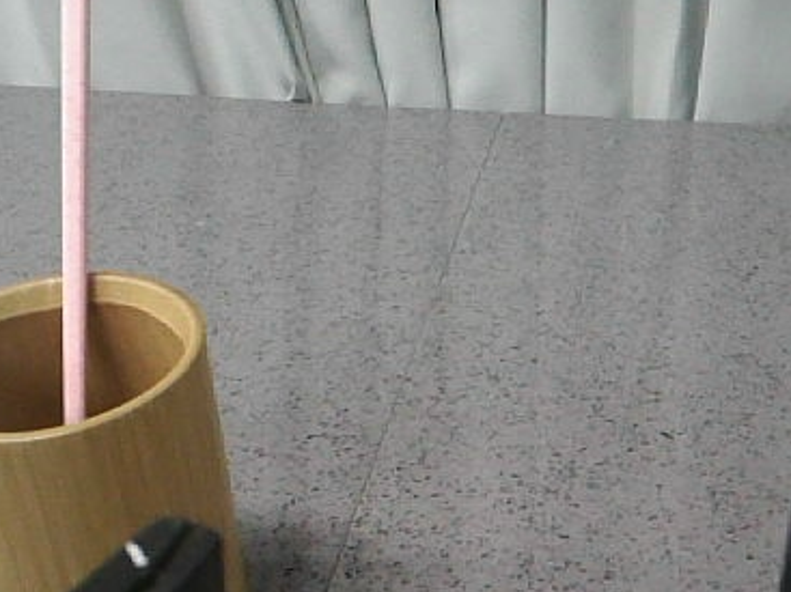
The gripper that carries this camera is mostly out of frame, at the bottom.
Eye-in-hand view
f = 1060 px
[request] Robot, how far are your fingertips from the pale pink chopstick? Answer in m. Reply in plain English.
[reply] Straight-line range from the fingertips to the pale pink chopstick: 0.239 m.
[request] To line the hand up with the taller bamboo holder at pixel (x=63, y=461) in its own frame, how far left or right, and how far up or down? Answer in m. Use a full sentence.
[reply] To center the taller bamboo holder at pixel (x=63, y=461) on the tool axis, the gripper moves 0.110 m to the left and 0.065 m down.
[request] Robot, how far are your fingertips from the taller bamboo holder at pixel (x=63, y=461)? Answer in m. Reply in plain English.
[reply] Straight-line range from the fingertips to the taller bamboo holder: 0.192 m.
